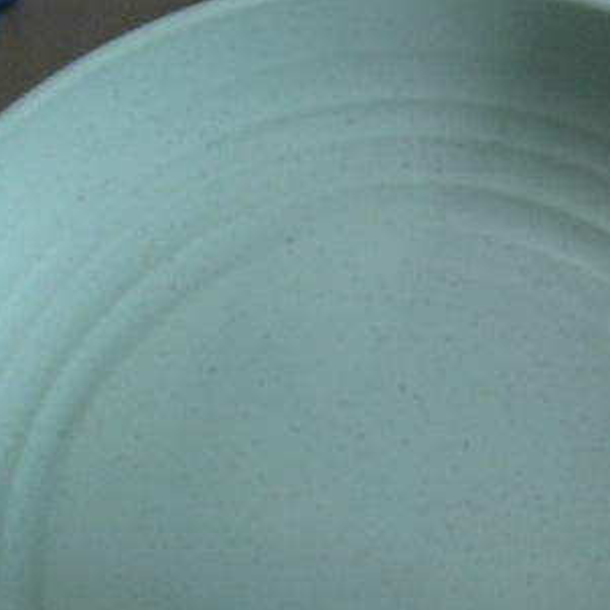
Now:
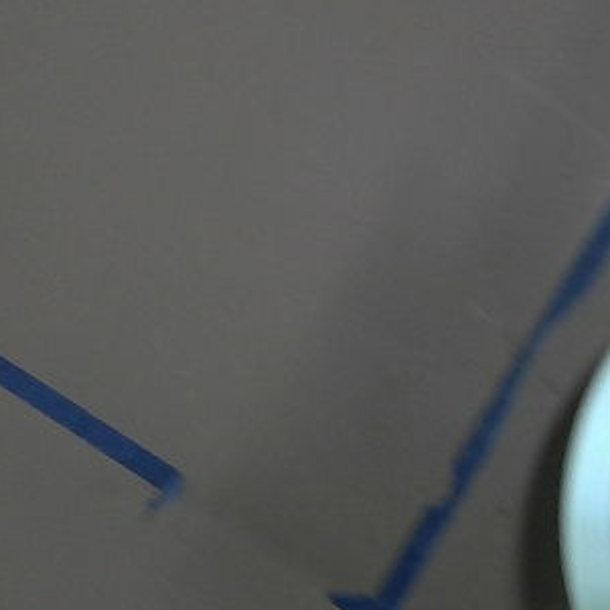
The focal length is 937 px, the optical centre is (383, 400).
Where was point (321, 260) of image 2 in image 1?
out of view
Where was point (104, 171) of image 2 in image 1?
out of view
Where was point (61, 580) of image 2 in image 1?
out of view
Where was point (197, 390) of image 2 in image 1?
out of view
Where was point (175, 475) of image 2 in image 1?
out of view
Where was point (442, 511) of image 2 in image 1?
out of view
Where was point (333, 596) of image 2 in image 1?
out of view
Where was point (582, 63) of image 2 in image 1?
out of view
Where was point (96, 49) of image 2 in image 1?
out of view
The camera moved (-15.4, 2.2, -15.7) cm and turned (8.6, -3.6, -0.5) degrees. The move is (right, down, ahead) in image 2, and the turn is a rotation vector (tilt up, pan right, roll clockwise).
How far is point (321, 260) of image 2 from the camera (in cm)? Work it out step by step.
Same point in image 1: out of view, so can't triangulate
Estimated depth ~ 37.0 cm
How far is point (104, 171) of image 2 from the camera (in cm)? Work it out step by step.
Same point in image 1: out of view, so can't triangulate
Estimated depth ~ 38.2 cm
